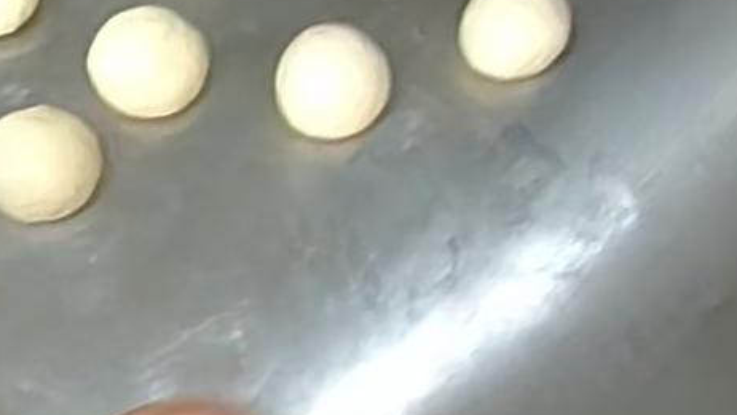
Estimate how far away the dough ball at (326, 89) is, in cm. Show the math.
Opposite edges: (273, 82), (392, 82)
Physical size ≈ 6.0 cm
Size in pixels = 392 − 273 = 119 px
Focal length ≈ 1040 px
Distance = focal length × physical size ÷ size in pixels = 1040 × 6.0 ÷ 119 = 52.4 cm
